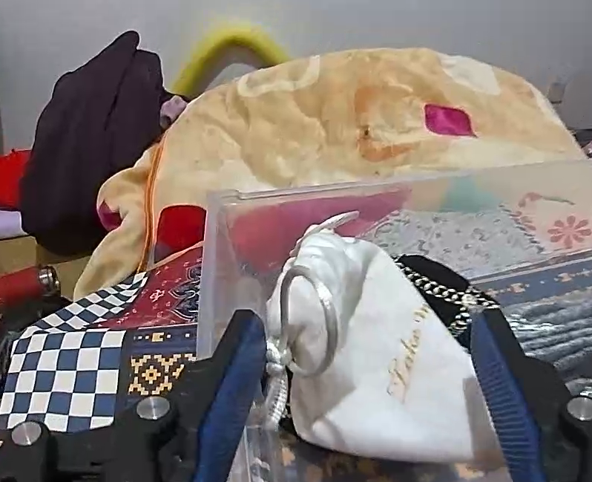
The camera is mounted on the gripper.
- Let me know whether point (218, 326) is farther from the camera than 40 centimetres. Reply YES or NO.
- NO
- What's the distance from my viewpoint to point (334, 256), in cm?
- About 15.8 centimetres.
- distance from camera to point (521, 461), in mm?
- Looks like 70 millimetres.
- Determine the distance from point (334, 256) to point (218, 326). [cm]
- approx 5.0 centimetres
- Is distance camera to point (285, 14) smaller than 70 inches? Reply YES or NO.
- YES
